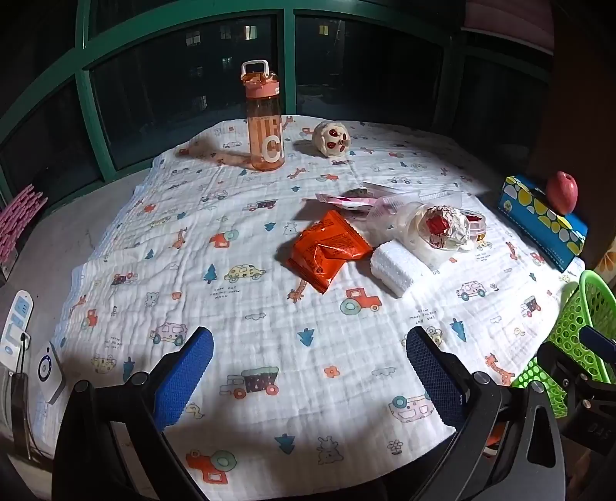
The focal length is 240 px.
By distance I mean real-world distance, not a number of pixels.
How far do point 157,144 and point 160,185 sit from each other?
230 millimetres

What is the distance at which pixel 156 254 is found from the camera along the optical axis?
0.31m

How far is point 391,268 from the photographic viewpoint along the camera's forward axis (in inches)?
10.08

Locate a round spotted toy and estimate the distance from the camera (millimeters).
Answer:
[331,140], 474 millimeters

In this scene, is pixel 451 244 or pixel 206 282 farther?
pixel 206 282

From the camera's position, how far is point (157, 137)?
536mm

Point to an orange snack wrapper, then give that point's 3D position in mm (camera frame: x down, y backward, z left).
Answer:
[327, 256], at (-6, -277, -24)

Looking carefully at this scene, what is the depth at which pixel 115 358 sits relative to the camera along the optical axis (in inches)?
7.50

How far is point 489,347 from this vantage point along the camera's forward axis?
0.20 metres

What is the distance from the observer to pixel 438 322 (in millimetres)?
227

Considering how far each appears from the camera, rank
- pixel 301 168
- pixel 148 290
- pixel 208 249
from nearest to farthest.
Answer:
pixel 148 290
pixel 208 249
pixel 301 168

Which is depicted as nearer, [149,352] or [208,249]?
[149,352]

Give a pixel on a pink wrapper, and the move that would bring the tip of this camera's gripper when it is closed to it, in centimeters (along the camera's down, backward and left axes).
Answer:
[347, 201], offset (-11.7, -18.4, -5.5)

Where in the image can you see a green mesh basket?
(574,329)

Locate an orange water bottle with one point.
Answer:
[265,123]

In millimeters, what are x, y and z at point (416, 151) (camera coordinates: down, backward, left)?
(-322, -584, -317)

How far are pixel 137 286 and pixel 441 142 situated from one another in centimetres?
93.2

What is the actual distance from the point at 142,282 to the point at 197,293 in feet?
0.32

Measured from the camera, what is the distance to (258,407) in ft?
0.57

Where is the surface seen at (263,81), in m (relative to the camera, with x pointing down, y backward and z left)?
(-0.321, -0.326, 0.078)

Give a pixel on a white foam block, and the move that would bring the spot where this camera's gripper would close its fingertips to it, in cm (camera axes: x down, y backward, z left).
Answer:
(397, 268), offset (-2.8, -12.2, -10.1)

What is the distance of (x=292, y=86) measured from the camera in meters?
0.54

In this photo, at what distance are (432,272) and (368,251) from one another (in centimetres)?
9.2
